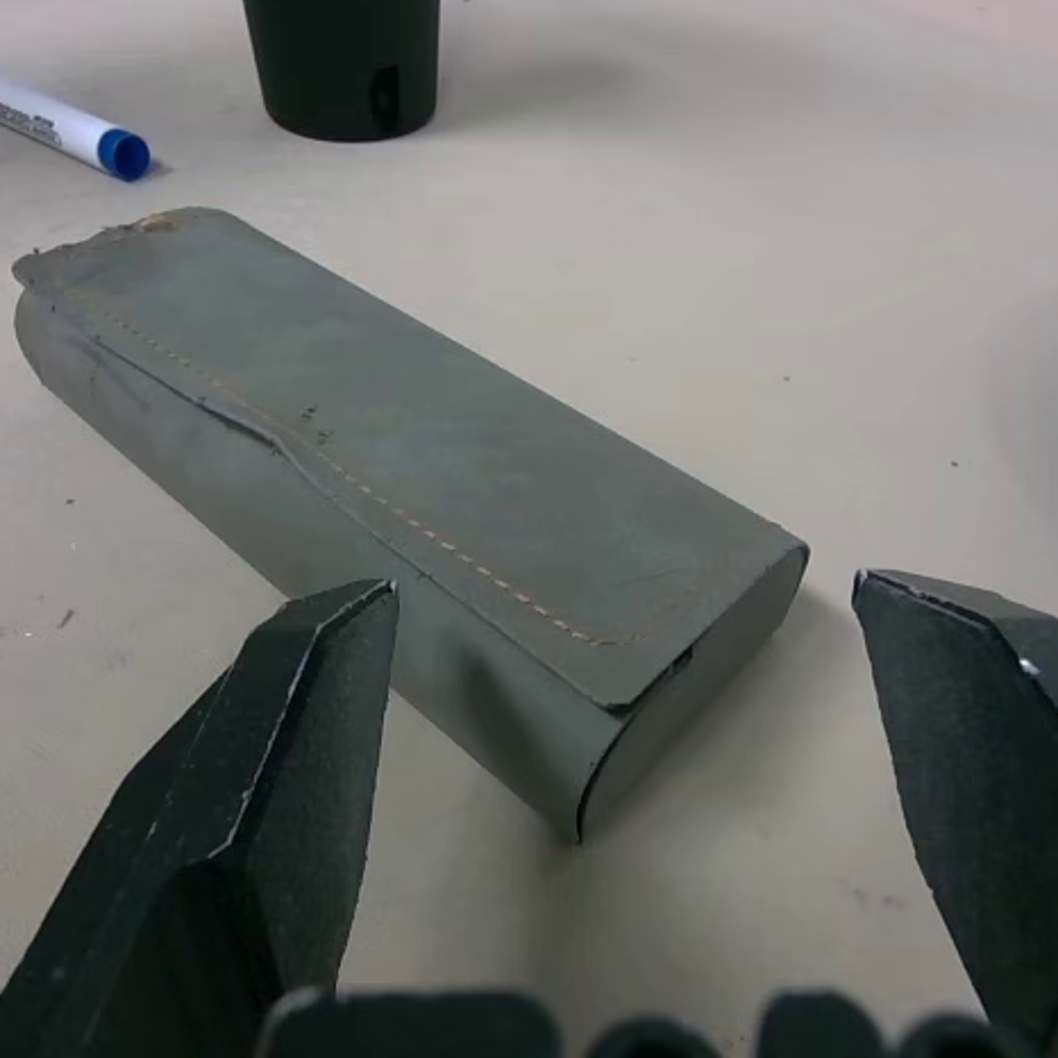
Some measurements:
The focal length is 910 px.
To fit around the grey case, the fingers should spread 5.2 cm.
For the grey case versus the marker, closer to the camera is the grey case.
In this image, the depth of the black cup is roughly 24.1 cm.
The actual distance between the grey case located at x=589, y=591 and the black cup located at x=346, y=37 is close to 19.4 cm.
